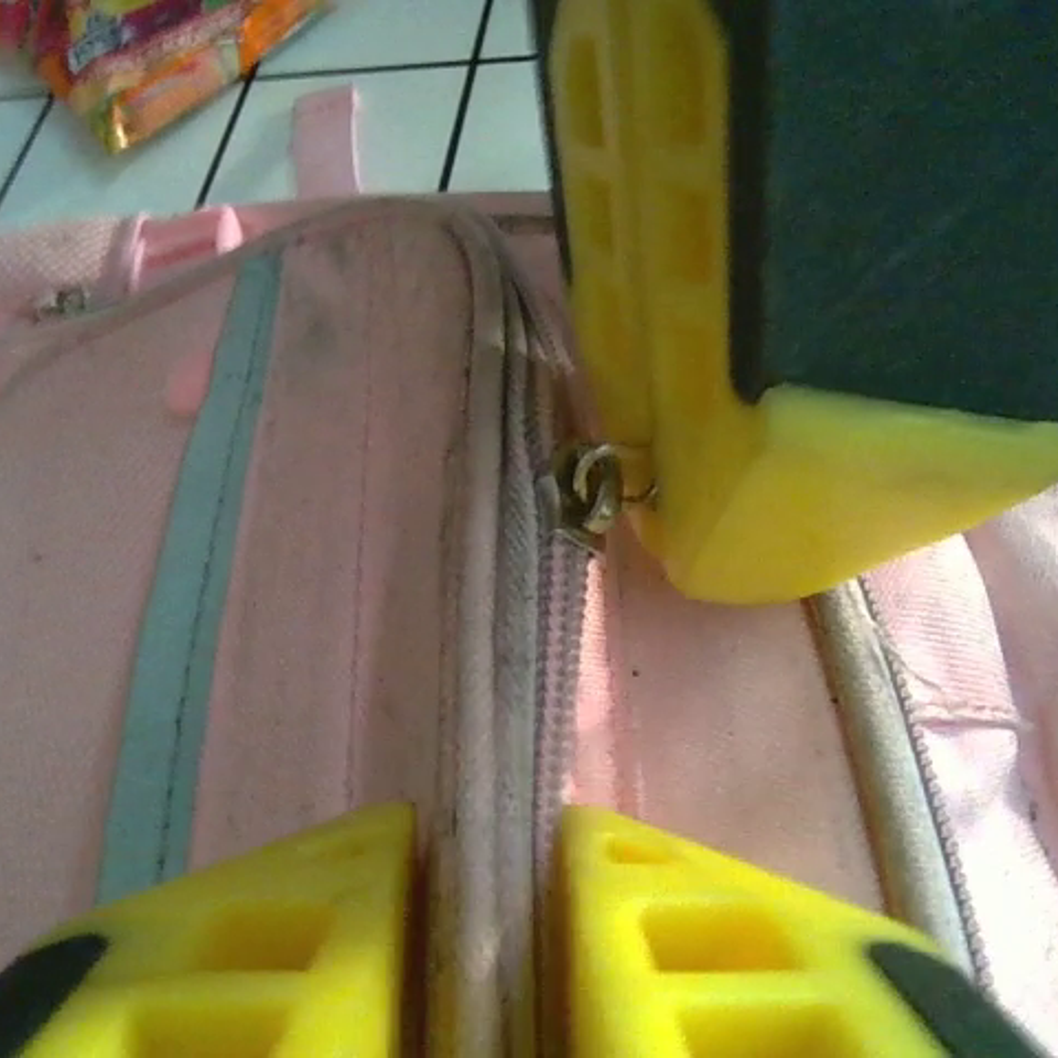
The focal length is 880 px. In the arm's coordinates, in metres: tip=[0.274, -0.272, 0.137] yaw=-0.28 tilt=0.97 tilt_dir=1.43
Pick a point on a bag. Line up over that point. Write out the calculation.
Bag: at (322, 554)
Going straight down, the gripper lands at: (482, 851)
Offset right in the picture: about -0.027 m
Offset up in the picture: about 0.045 m
Picture right, in the arm's axes = (cos(yaw), sin(yaw)) = (cos(-0.28), sin(-0.28)) = (0.961, -0.276)
Picture up, in the arm's axes = (-sin(yaw), cos(yaw)) = (0.276, 0.961)
Move = offset right * picture right + offset up * picture up = -0.027 * (0.961, -0.276) + 0.045 * (0.276, 0.961) = (-0.014, 0.051) m
Target = tip + move = (0.274, -0.272) + (-0.014, 0.051) = (0.260, -0.221) m
Distance to move = sqrt((-0.014)^2 + 0.051^2) = 0.053 m
Lined up to begin with (within 0.02 m)? 0.053 >= 0.02, so no
